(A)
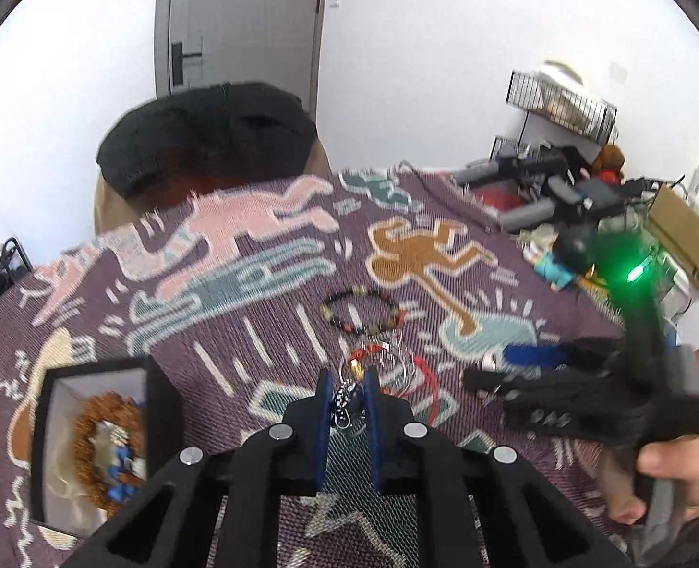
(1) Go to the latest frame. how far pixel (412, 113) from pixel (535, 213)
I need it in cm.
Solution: 85.8 cm.
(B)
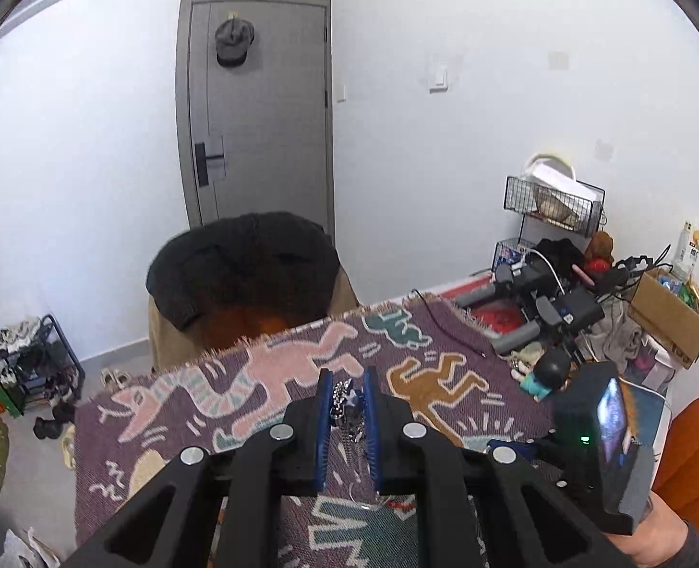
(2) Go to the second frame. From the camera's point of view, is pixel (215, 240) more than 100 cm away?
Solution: Nope.
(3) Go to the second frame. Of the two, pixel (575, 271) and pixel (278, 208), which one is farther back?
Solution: Pixel (278, 208).
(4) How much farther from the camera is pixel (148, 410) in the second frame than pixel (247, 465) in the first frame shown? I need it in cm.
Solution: 30.9 cm.
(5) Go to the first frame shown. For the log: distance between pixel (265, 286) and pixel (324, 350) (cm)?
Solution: 9.5 cm.
